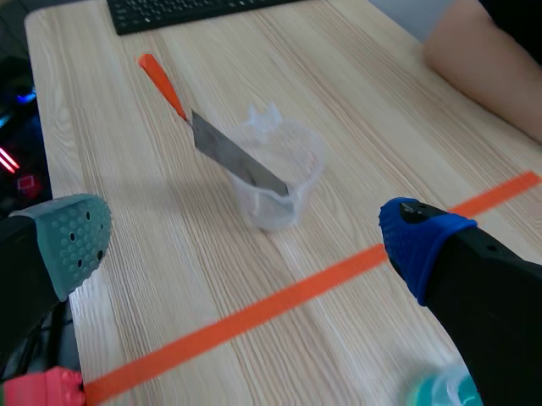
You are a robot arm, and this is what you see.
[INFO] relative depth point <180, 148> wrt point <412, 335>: 121 mm
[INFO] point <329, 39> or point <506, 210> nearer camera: point <506, 210>
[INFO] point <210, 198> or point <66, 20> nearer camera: point <210, 198>
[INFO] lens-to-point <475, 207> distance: 380 mm
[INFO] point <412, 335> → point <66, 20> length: 719 mm
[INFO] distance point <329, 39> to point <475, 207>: 370 mm
